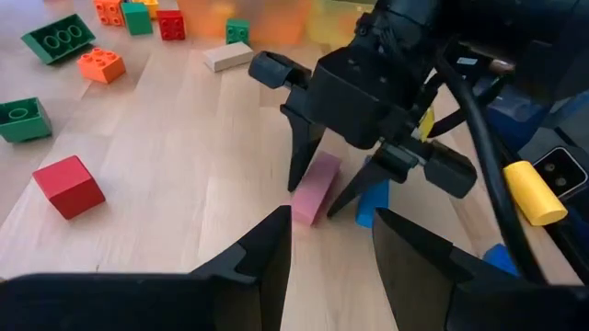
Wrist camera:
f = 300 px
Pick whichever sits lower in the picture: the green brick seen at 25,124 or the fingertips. The fingertips
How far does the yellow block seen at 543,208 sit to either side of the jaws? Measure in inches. Right 8.7 in
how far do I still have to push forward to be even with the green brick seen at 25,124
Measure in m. 0.154 m
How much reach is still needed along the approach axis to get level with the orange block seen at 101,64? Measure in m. 0.243 m
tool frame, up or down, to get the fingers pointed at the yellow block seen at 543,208 Down
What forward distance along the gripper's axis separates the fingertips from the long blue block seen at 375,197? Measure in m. 0.144 m
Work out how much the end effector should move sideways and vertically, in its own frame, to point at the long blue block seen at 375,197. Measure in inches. Right 2.3 in, down 2.3 in
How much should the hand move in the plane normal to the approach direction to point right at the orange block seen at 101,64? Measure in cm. Left 22.4 cm, up 5.2 cm
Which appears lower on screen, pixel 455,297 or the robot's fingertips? Pixel 455,297
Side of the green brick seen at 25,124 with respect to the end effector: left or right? Left
